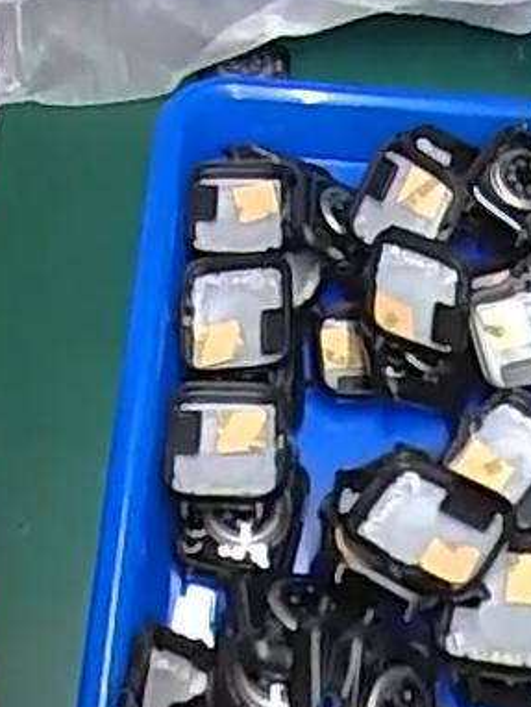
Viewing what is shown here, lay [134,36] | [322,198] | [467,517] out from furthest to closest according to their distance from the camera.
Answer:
[134,36] > [322,198] > [467,517]

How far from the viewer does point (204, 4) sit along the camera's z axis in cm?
45.1

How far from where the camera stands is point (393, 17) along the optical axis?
463 millimetres

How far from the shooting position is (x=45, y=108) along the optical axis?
45.2cm

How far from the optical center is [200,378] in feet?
1.186

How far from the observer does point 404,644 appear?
0.316 metres

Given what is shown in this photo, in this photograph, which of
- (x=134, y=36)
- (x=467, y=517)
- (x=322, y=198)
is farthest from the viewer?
(x=134, y=36)

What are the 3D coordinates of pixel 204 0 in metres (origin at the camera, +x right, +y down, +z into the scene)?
(-0.026, -0.146, 0.451)

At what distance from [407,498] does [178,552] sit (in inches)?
2.78

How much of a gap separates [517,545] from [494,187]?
0.132 meters

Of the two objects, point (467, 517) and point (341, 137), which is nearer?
point (467, 517)

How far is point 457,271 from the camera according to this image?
379 mm

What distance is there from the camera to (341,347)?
38.8 centimetres

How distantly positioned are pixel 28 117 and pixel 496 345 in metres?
0.215

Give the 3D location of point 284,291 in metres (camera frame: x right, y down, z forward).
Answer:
(0.006, -0.021, 0.378)

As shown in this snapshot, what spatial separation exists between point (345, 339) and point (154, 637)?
0.410 feet

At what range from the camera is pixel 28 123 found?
46.1cm

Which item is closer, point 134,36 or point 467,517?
point 467,517

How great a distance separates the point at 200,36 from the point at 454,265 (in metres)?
0.153

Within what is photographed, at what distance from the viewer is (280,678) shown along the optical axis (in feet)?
1.008

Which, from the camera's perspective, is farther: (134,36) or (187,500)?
(134,36)

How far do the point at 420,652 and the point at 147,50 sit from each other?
0.263 meters

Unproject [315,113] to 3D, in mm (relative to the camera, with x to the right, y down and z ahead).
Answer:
(19, -94, 428)
